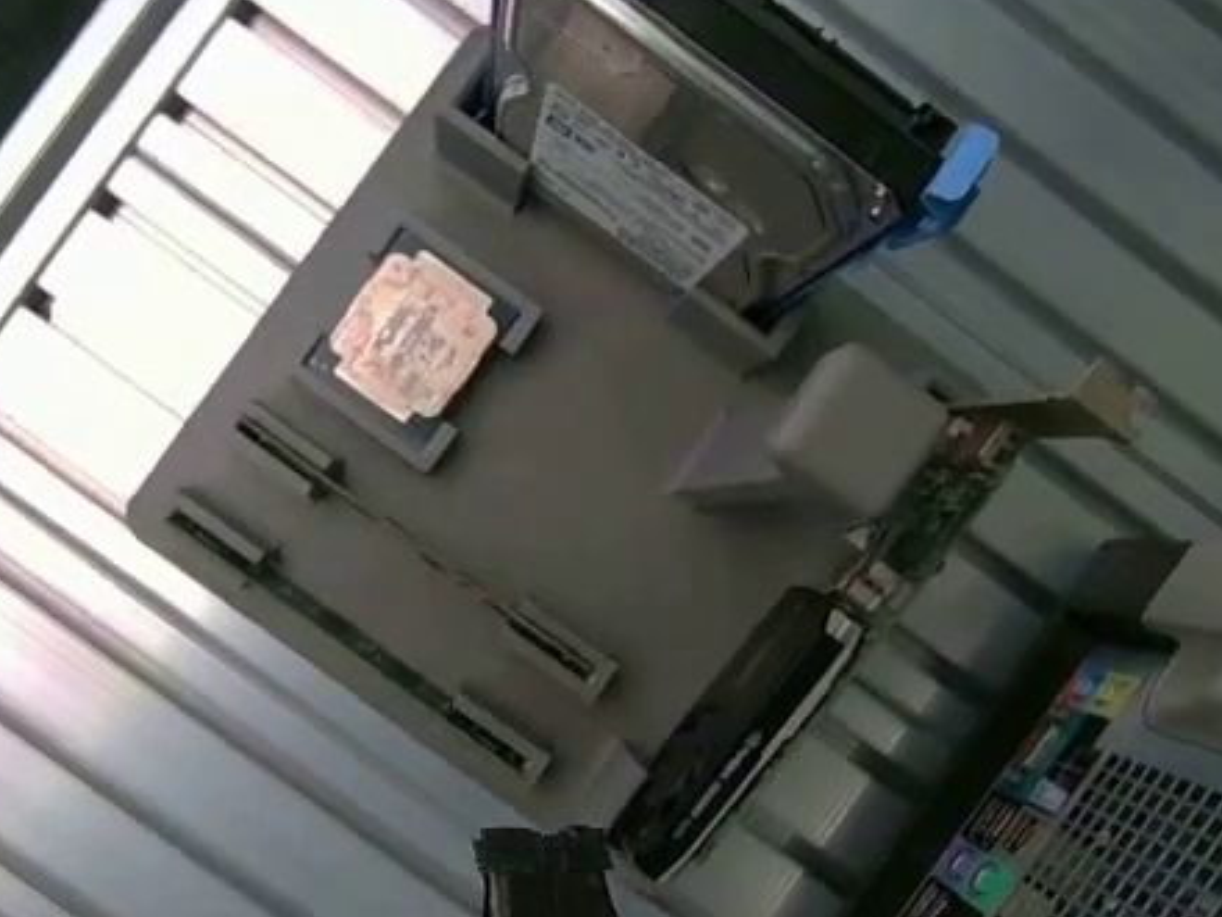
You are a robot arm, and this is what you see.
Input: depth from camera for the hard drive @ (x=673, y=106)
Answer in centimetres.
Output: Maybe 23.5 cm.
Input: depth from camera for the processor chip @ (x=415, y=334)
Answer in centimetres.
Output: Maybe 34.8 cm.
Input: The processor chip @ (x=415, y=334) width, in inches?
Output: About 1.7 in.
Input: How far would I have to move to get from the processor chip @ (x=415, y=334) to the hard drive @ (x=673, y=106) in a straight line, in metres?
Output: Best guess: 0.133 m.
